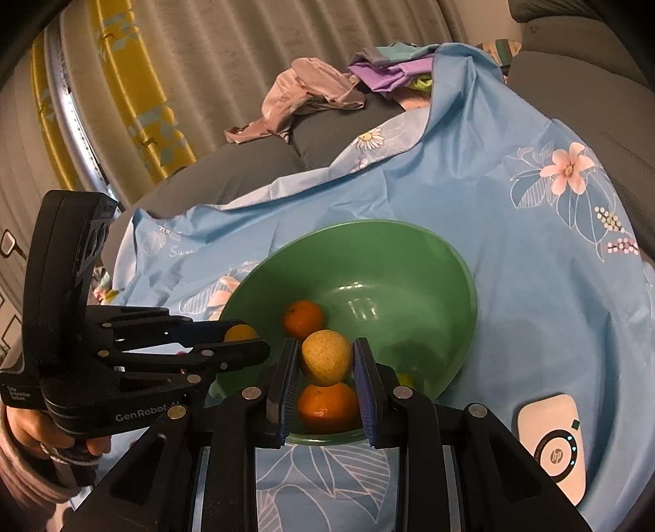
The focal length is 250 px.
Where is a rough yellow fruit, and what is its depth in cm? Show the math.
Pixel: (326, 361)
Edges: (327, 329), (327, 386)
Size in pixels = 386 - 329 = 57 px
Physical size ≈ 2.6 cm
Distance from the camera = focal length · physical size / size in pixels = 250 · 2.6 / 57 = 11.4 cm
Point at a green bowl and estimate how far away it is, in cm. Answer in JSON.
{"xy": [385, 281], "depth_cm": 25.5}
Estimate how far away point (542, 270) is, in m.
0.213
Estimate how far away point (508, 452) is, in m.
0.043
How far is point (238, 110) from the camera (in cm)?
79.4
